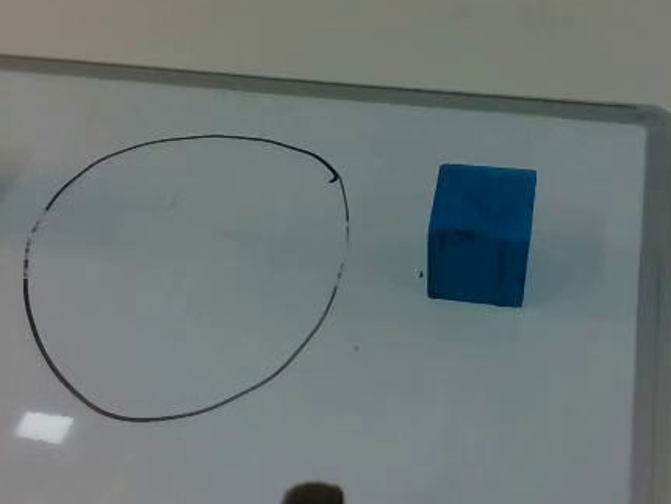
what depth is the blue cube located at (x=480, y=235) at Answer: ~439 millimeters.
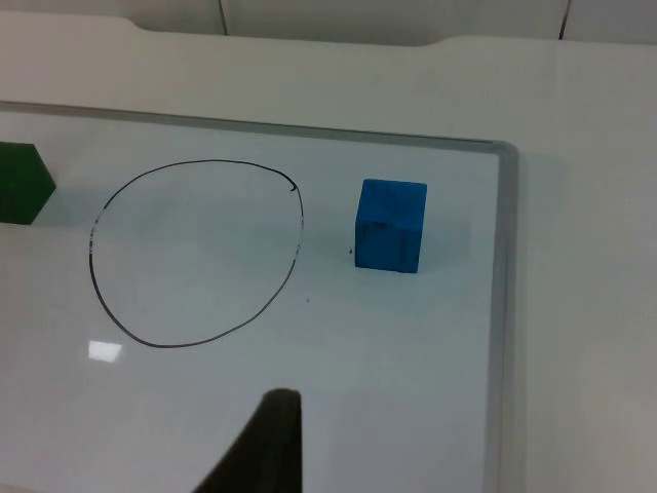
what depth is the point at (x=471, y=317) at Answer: ~448 millimeters.
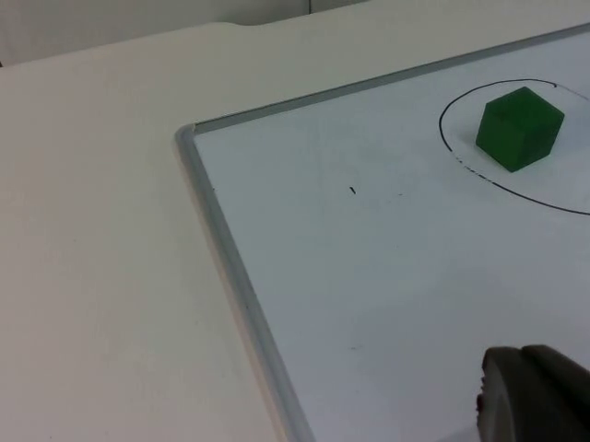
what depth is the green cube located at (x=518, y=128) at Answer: ~502 millimeters.
